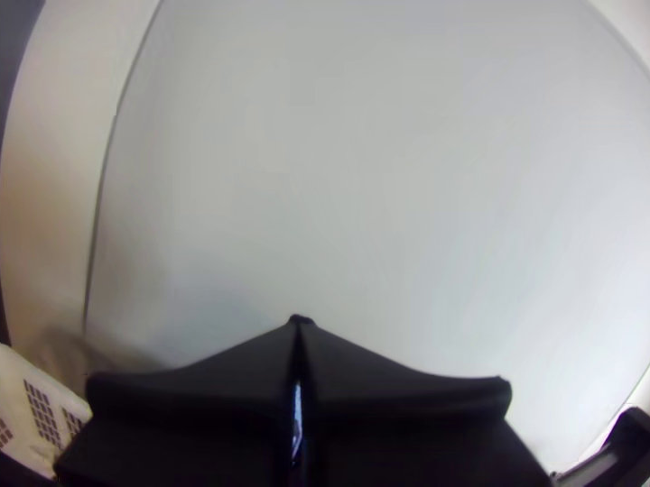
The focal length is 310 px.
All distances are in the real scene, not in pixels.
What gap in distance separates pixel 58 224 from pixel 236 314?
552 millimetres

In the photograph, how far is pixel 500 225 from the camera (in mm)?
527

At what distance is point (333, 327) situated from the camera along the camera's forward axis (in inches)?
23.54

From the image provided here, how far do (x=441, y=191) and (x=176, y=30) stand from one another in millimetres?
611

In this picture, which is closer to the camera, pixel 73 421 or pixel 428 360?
pixel 73 421

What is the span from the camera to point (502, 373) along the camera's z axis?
621 mm

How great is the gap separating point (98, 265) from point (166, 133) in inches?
14.66

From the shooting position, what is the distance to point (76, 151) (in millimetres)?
546

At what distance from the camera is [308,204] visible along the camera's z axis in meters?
0.538

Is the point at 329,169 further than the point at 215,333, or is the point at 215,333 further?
the point at 215,333

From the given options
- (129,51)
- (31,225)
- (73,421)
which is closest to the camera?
(73,421)

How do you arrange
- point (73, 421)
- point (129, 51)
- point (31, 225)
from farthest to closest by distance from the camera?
point (31, 225) > point (129, 51) > point (73, 421)

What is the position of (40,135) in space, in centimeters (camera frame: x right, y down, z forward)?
(-75.5, -30.2, 53.4)

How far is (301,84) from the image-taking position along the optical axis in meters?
0.488

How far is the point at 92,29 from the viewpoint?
0.468m

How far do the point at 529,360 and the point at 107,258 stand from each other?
41.27 inches

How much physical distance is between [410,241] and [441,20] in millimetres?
428

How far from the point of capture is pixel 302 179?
1.732ft

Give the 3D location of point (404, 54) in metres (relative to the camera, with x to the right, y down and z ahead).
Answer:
(0.147, -0.332, 0.464)

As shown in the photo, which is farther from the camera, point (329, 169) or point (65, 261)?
point (65, 261)

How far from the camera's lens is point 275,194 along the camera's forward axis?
537mm

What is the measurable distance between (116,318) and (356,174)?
665mm

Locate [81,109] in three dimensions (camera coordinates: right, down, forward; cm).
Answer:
(-56.7, -32.7, 51.9)
